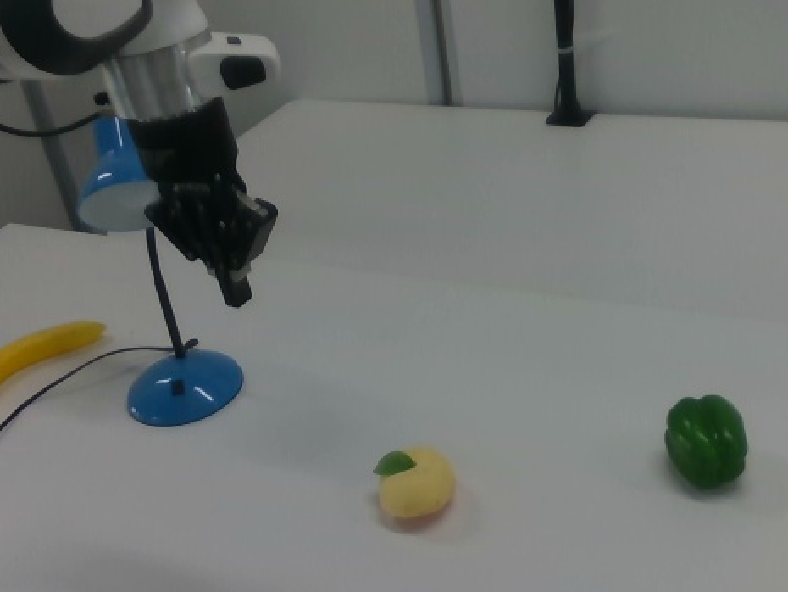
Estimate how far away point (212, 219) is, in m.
0.821
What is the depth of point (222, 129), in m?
0.794
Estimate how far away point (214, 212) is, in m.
0.821
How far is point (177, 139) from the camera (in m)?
0.772
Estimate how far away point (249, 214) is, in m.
0.812
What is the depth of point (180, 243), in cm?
86.4
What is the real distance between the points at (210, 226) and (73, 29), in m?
0.209
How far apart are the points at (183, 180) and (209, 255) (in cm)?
8.4
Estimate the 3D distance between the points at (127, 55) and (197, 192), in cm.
12.4
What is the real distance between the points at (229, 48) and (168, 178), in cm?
11.0
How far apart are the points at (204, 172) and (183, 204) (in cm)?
5.0
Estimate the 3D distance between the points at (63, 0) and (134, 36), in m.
0.081
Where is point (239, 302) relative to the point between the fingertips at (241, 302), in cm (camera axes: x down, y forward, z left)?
0.0, -1.1, -0.1
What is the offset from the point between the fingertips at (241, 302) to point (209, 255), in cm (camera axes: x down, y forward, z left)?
-3.9, -3.2, 2.0
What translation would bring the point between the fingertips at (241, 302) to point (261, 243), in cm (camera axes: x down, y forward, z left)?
-4.7, -4.4, -2.5
